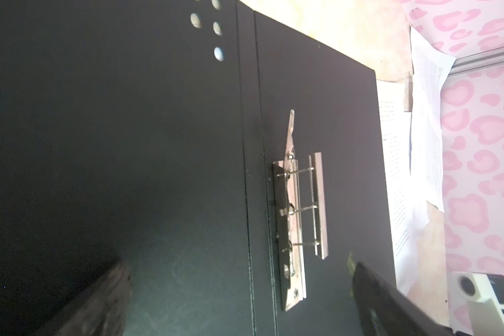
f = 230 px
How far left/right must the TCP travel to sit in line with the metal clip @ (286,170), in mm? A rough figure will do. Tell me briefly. Should be 35mm right.
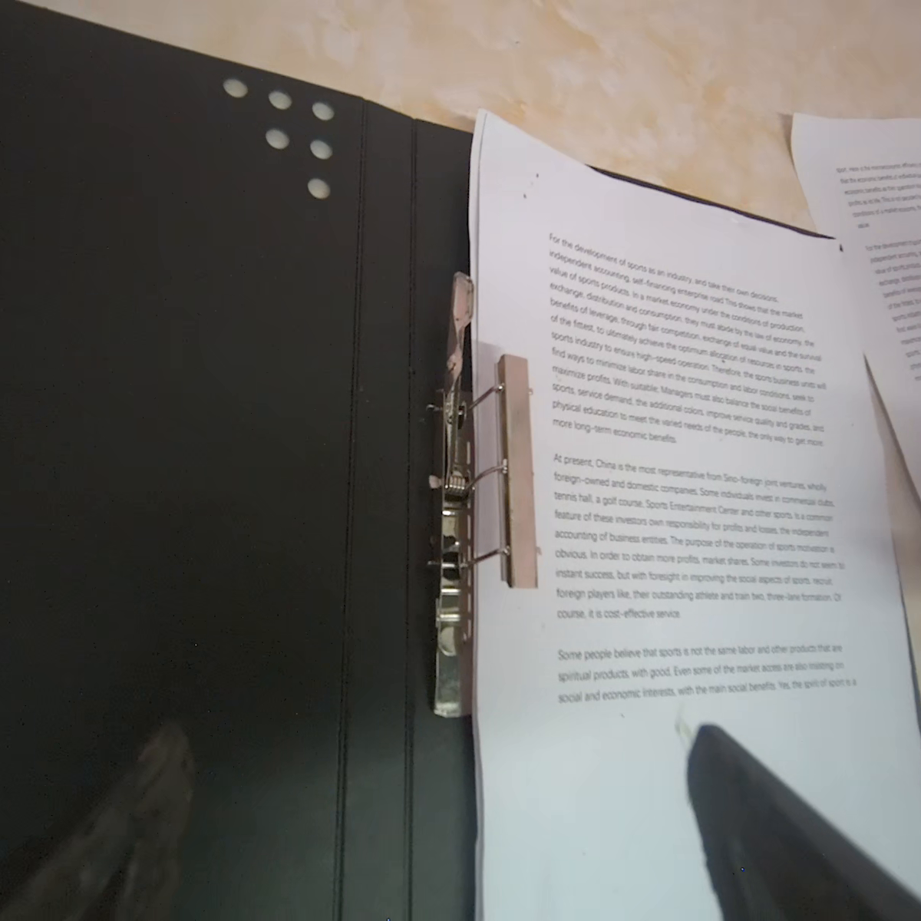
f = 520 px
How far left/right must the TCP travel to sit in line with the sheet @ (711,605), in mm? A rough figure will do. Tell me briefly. Should be 110mm right.
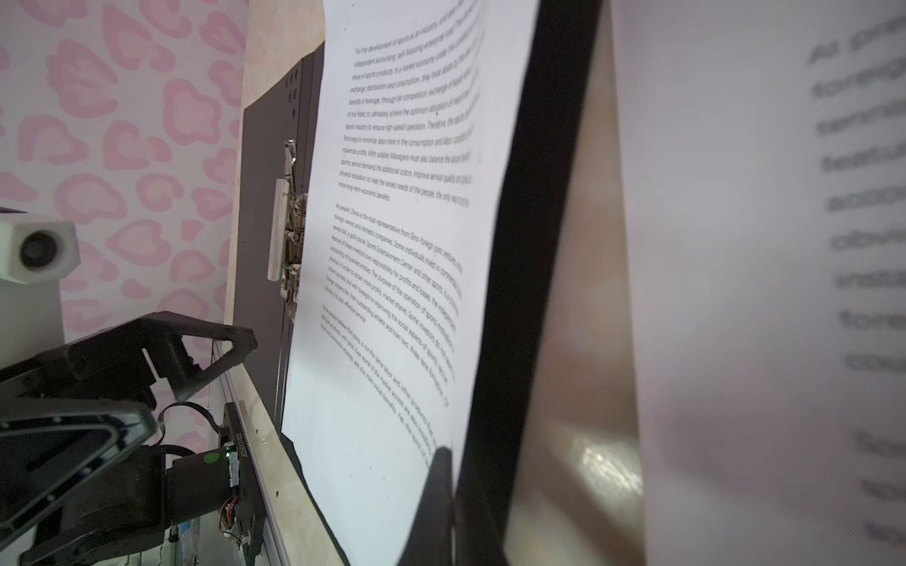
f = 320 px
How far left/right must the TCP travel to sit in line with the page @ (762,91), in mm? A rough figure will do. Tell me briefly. Should be 62mm right.
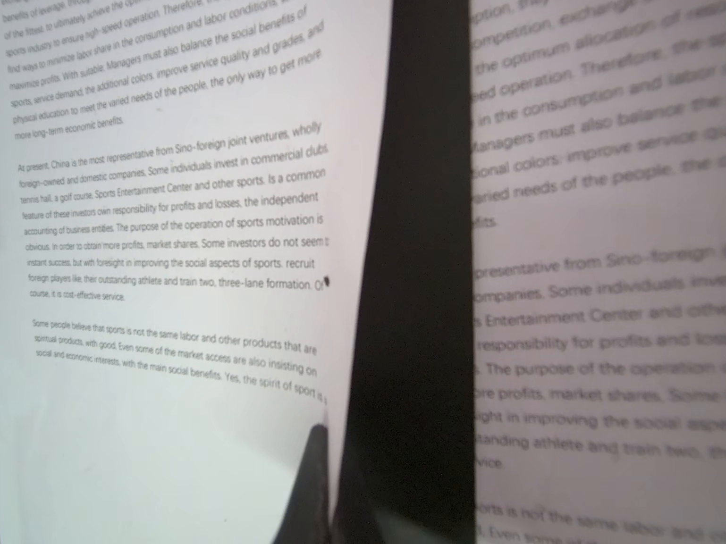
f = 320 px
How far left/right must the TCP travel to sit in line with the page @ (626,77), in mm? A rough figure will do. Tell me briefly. Should be 73mm right.
